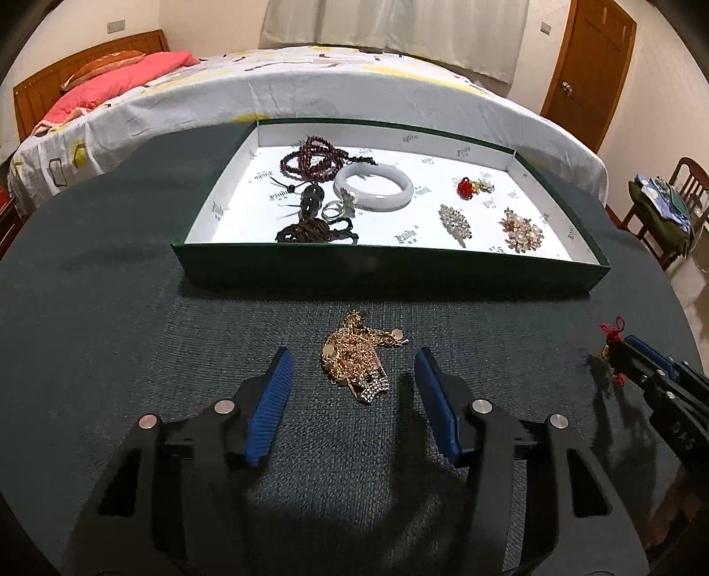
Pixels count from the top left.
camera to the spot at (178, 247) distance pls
0.122 metres
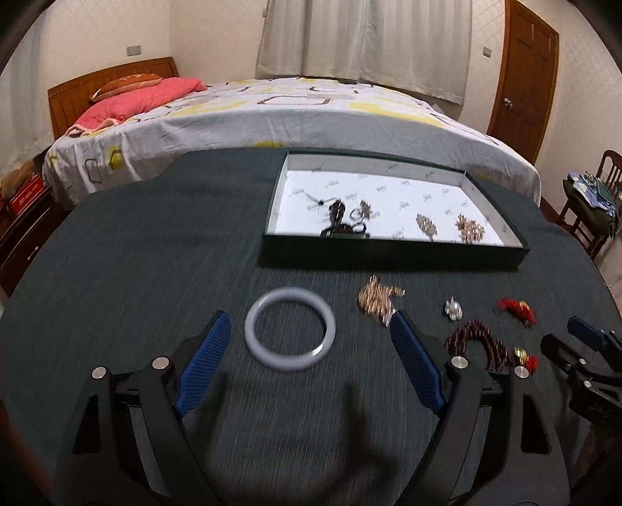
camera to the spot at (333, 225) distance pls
0.265 metres
